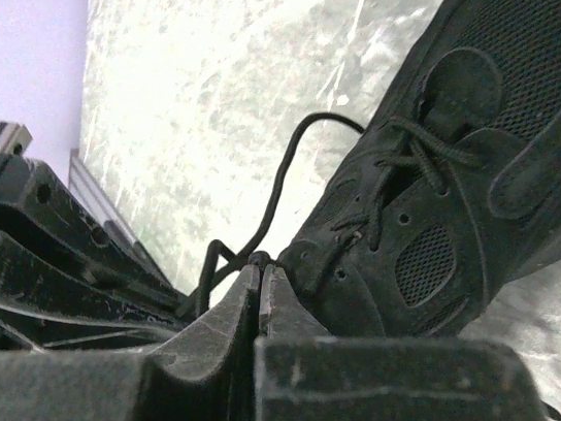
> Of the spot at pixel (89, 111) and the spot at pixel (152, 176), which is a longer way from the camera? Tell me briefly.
the spot at pixel (89, 111)
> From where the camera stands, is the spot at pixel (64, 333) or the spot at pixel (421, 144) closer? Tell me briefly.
Pretty sure it's the spot at pixel (421, 144).
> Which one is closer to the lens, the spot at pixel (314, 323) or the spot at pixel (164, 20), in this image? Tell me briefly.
The spot at pixel (314, 323) is the nearer one.
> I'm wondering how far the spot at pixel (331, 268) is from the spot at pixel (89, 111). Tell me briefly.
Estimated: 60 centimeters.
